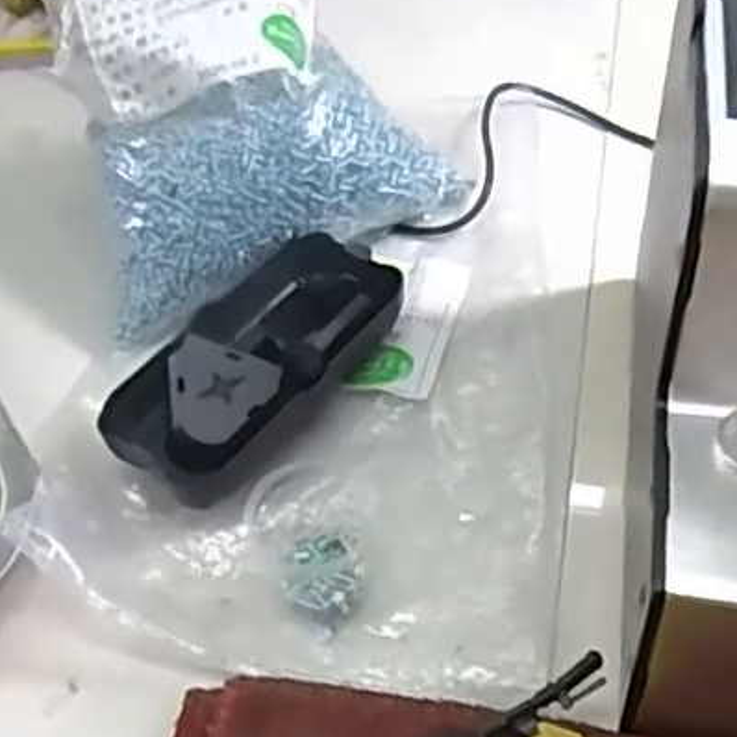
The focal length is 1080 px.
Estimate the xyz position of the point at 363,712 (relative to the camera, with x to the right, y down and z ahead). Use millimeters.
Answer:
(-1, 91, 294)

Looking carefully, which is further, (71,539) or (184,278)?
(184,278)

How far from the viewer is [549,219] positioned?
0.429 m

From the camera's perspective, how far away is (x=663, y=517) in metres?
0.248

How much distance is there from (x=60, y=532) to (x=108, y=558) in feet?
0.059

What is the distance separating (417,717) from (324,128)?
0.679 feet

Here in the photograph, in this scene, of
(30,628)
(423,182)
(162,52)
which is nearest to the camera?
(30,628)

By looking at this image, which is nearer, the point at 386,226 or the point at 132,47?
the point at 132,47

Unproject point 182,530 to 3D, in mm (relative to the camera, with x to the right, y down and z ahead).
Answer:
(-59, 51, 344)

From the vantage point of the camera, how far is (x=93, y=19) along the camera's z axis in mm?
390

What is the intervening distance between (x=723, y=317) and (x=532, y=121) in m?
0.220

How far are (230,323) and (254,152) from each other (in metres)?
0.061

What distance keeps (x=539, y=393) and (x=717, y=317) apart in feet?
0.361

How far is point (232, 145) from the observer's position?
379 millimetres

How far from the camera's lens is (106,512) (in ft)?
1.132

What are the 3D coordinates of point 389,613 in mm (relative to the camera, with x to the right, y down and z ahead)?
(6, 71, 320)

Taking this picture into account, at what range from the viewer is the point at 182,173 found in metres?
0.382

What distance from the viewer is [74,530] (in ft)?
1.087

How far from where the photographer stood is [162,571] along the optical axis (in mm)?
333

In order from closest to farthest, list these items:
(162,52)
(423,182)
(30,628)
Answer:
(30,628)
(162,52)
(423,182)

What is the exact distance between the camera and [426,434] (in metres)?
0.360

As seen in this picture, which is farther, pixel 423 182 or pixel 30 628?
pixel 423 182

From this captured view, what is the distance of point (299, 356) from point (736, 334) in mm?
147
